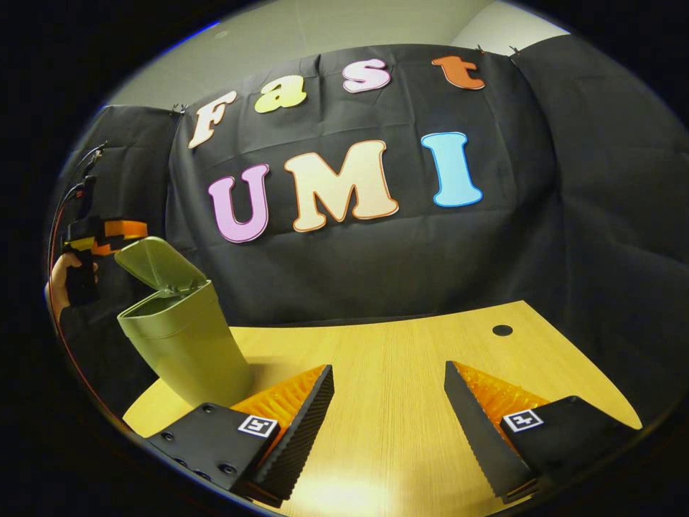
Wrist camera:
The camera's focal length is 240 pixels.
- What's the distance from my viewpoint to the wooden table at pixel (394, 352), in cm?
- 52.1 cm.
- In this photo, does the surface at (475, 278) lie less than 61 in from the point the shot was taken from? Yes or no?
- Yes.
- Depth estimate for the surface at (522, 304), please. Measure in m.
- 0.573 m.
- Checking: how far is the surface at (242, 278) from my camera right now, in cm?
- 89.7 cm.
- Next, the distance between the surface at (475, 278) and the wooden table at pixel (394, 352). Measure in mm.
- 420 mm.
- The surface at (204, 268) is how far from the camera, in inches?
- 36.8 in.
